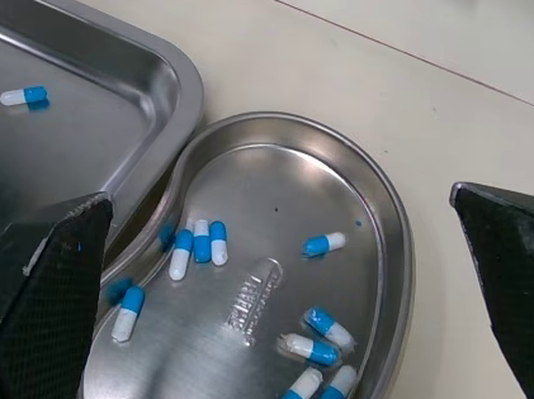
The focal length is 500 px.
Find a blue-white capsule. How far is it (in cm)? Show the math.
Position in the image: (133, 298)
Edges: (118, 342), (138, 286)
Apparent size = sqrt((138 - 118)**2 + (342 - 286)**2) = 59 px
True size ~ 2.2 cm
Depth = focal length * true size / apparent size = 500 * 2.2 / 59 = 18.6 cm
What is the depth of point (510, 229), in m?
0.08
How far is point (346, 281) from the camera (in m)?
0.21
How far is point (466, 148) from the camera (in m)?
0.27
